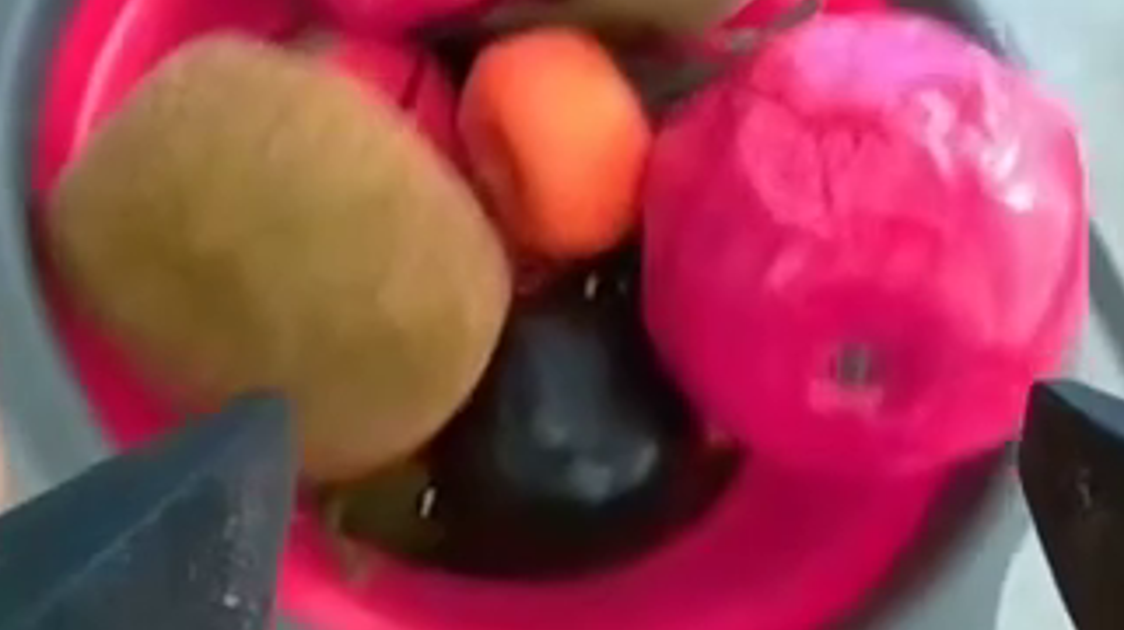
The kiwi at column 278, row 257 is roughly 68 millimetres across.
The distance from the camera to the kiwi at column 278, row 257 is 163 millimetres.
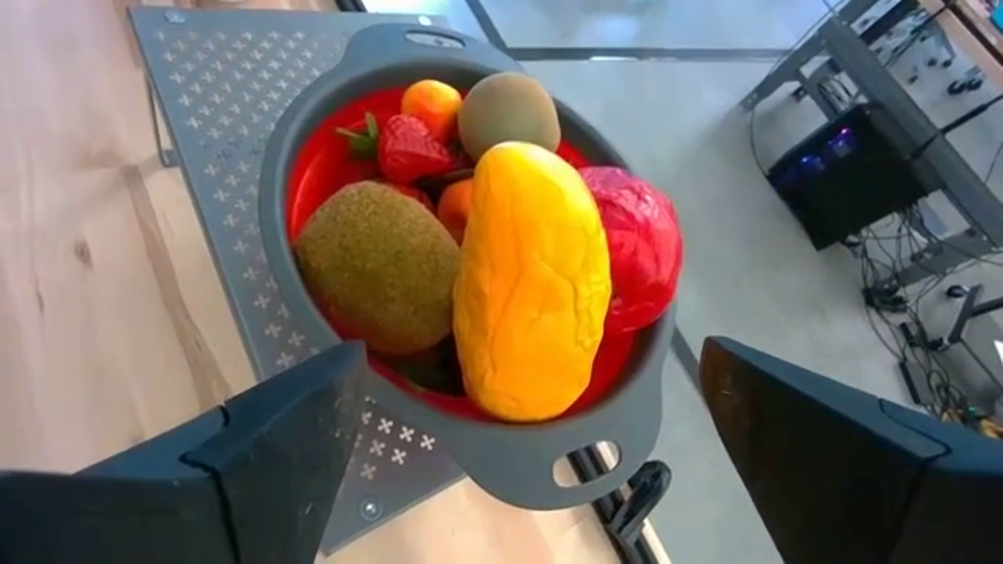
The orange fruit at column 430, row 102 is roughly 28 millimetres across.
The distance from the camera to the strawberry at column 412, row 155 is 238 millimetres.
